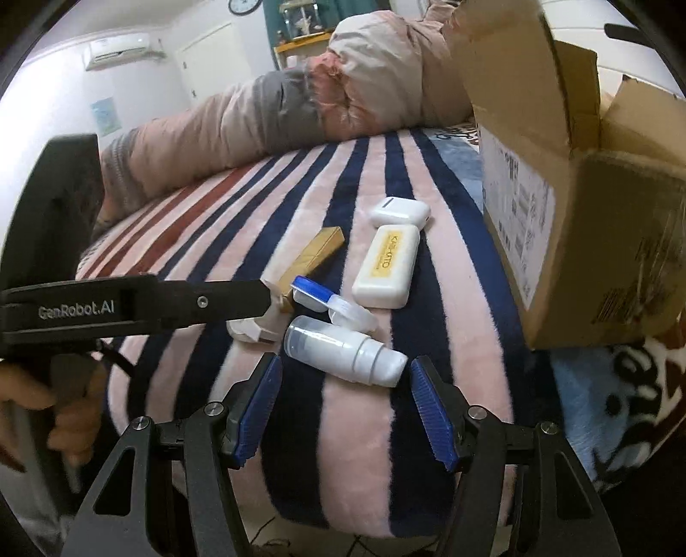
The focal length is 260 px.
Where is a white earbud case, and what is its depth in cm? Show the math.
Pixel: (398, 211)
Endpoints: (370, 211), (430, 214)
Apparent size = sqrt((430 - 370)**2 + (214 - 211)**2) = 60 px
Physical size ~ 5.4 cm
Depth = focal length * physical size / apparent size = 260 * 5.4 / 60 = 23.4 cm
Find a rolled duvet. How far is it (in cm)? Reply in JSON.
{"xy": [299, 102], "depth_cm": 48.4}
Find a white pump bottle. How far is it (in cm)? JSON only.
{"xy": [343, 349], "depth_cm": 12.6}
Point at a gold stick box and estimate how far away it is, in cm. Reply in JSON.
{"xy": [315, 254], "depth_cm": 19.8}
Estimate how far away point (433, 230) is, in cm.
21.7
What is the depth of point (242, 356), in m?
0.16
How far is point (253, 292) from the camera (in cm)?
12.5
